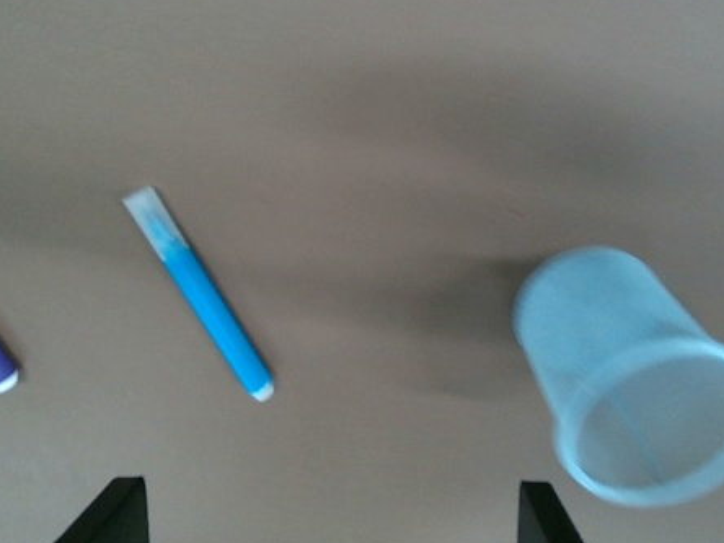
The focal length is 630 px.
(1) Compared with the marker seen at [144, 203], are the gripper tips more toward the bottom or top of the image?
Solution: Bottom
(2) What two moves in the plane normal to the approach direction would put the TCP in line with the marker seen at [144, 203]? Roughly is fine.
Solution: 101 mm left, then 74 mm up
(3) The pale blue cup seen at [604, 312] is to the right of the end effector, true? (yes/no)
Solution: Yes
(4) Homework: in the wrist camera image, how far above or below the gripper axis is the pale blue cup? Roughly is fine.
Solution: 24 mm up
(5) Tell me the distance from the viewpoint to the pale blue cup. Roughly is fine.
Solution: 289 mm
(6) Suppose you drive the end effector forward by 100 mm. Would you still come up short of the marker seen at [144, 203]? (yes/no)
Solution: Yes
